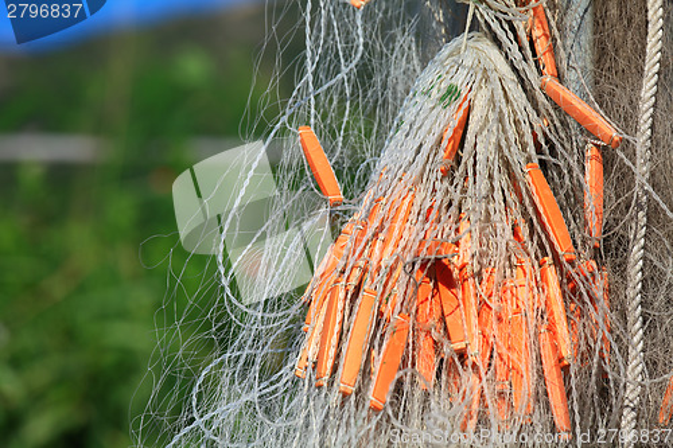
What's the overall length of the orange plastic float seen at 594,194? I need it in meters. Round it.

Roughly 0.1 m.

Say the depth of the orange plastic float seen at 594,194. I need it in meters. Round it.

Somewhere near 1.3 m.

